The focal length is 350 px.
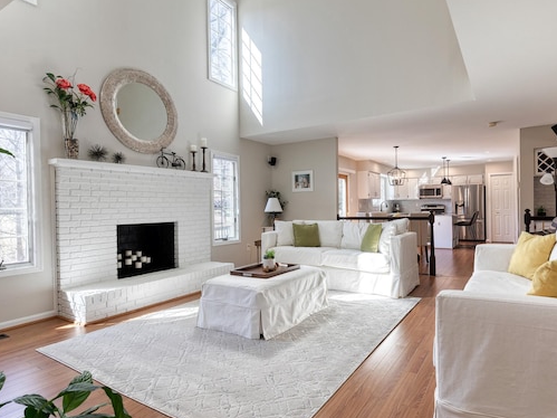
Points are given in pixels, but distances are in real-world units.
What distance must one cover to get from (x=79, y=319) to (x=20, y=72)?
2572 mm

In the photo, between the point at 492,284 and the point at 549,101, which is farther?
the point at 549,101

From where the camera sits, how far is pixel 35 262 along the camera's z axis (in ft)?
12.4

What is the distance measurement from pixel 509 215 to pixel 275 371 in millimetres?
9916

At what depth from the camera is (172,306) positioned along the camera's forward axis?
411 cm

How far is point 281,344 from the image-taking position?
9.32 ft

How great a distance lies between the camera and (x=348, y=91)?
5.34 metres

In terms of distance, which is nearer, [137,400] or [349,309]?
[137,400]

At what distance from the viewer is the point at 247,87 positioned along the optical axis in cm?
645

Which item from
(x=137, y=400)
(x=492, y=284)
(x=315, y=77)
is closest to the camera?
(x=137, y=400)

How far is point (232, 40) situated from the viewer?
6.55 meters

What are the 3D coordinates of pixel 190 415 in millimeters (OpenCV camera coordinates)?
(-481, 1129, 1930)

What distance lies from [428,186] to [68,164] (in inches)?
389

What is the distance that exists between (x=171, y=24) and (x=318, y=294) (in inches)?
176

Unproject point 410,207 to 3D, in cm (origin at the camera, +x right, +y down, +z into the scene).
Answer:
(419, -5, 1101)

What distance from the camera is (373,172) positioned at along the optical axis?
9887mm

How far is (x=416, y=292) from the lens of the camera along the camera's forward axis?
4470 millimetres

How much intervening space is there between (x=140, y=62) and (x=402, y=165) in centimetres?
877

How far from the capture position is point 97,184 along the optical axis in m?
4.18

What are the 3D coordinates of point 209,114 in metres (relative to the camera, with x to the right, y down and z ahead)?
(-1.13, -1.55, 5.88)

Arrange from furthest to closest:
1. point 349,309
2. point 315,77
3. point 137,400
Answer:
point 315,77
point 349,309
point 137,400

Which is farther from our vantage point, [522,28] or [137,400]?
[522,28]

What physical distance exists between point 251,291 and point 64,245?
90.5 inches
